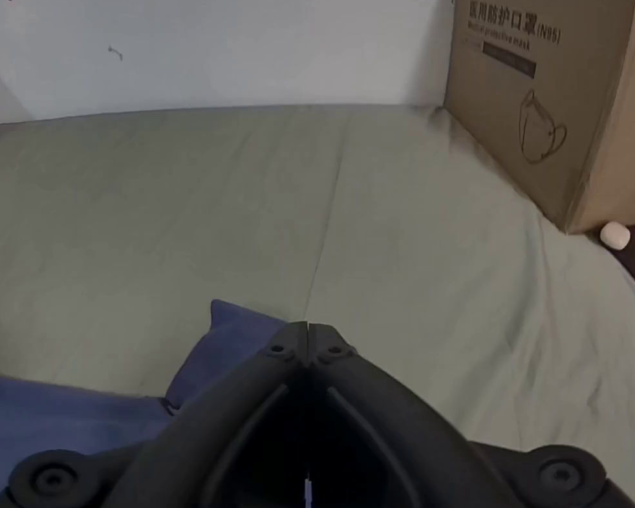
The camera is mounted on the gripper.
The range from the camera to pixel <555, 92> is 48.7 centimetres.
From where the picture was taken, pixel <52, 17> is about 69.7 centimetres away.
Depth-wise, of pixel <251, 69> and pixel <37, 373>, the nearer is pixel <37, 373>.
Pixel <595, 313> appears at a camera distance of 38.4 centimetres.
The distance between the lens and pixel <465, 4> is 72.3 centimetres.
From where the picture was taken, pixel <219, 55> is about 83.9 centimetres away.
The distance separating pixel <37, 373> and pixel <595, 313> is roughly 63.8 centimetres.
